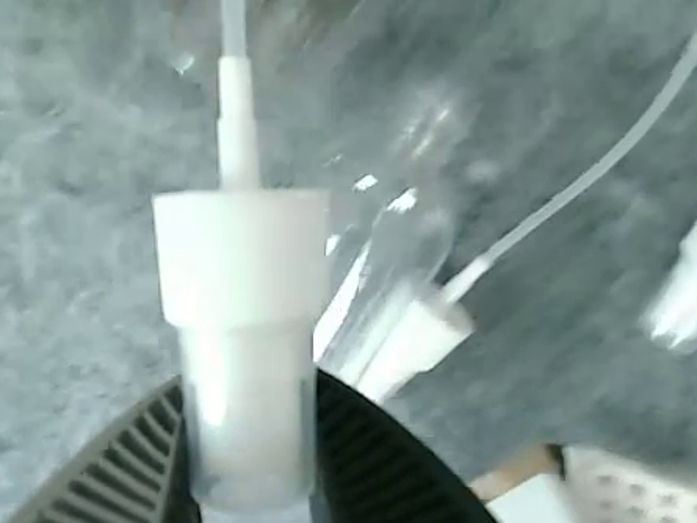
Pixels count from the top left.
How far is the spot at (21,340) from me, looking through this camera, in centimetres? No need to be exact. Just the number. 20
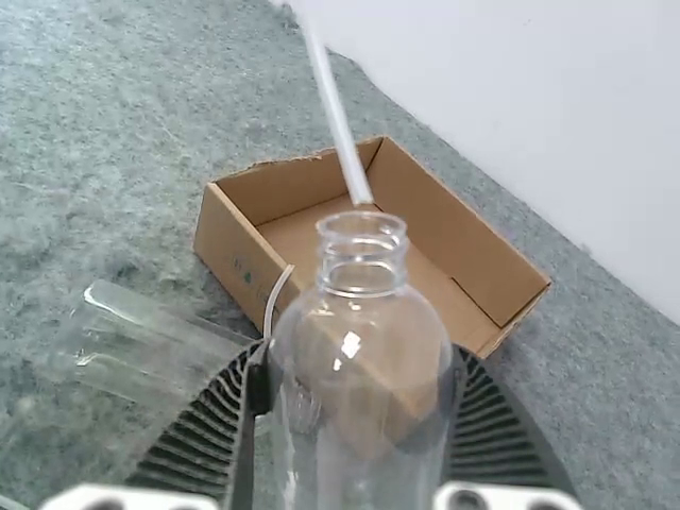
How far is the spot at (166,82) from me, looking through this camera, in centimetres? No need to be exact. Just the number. 37
